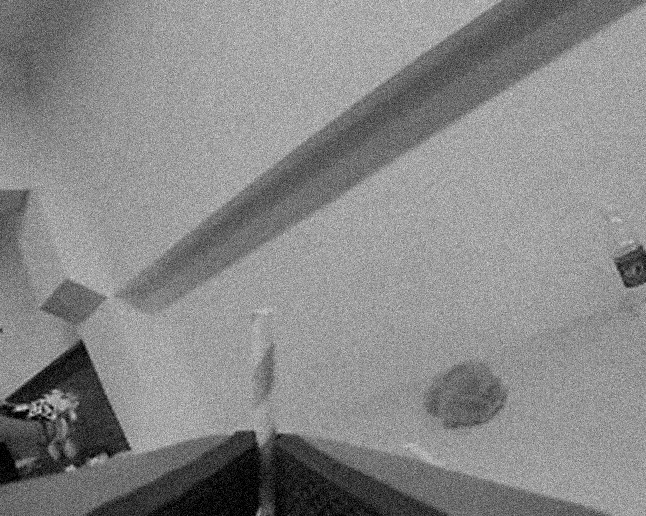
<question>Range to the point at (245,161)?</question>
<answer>approximately 42.9 in</answer>
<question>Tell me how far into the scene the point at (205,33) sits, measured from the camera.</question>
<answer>approximately 42.8 in</answer>
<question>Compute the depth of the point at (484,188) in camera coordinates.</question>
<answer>approximately 37.9 in</answer>
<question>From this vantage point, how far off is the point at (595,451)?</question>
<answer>approximately 15.4 in</answer>
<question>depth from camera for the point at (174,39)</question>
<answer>approximately 45.2 in</answer>
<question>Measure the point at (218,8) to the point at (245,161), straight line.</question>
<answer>approximately 21.5 in</answer>
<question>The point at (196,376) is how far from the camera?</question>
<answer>approximately 60.2 in</answer>
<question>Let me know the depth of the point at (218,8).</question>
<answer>approximately 41.5 in</answer>
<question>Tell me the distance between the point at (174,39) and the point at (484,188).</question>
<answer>approximately 45.0 in</answer>
